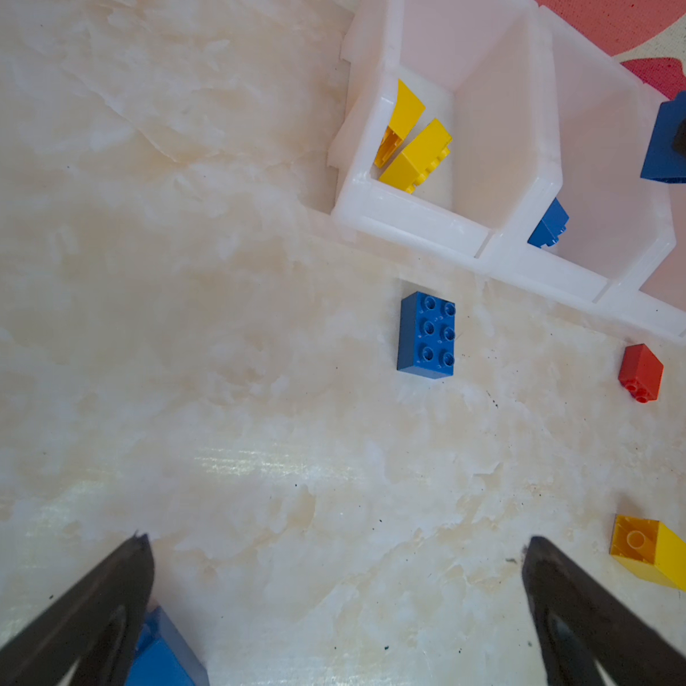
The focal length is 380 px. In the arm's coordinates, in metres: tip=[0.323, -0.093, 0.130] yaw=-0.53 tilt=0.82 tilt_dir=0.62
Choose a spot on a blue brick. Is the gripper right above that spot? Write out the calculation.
Blue brick: at (426, 327)
Going straight down, the gripper lands at: (242, 500)
Offset right in the image ~ 0.110 m
Offset up in the image ~ 0.095 m
Image right, in the arm's axes = (cos(yaw), sin(yaw)) = (cos(-0.53), sin(-0.53)) = (0.863, -0.506)
Image up, in the arm's axes = (-sin(yaw), cos(yaw)) = (0.506, 0.863)
Move = offset right * image right + offset up * image up = 0.110 * (0.863, -0.506) + 0.095 * (0.506, 0.863) = (0.143, 0.026) m
Goal = tip + move = (0.323, -0.093) + (0.143, 0.026) = (0.466, -0.067) m
Length of the move = sqrt(0.143**2 + 0.026**2) = 0.145 m
Lined up (within 0.02 m)? 0.145 >= 0.02, so no
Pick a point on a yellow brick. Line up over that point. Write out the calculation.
Yellow brick: at (651, 551)
Going straight down, the gripper lands at: (242, 500)
Offset right in the image ~ 0.295 m
Offset up in the image ~ -0.046 m
Image right, in the arm's axes = (cos(yaw), sin(yaw)) = (cos(-0.53), sin(-0.53)) = (0.863, -0.506)
Image up, in the arm's axes = (-sin(yaw), cos(yaw)) = (0.506, 0.863)
Move = offset right * image right + offset up * image up = 0.295 * (0.863, -0.506) + (-0.046) * (0.506, 0.863) = (0.231, -0.189) m
Goal = tip + move = (0.323, -0.093) + (0.231, -0.189) = (0.554, -0.282) m
Length of the move = sqrt(0.231**2 + (-0.189)**2) = 0.298 m
Lined up before moving (within 0.02 m)? 0.298 >= 0.02, so no
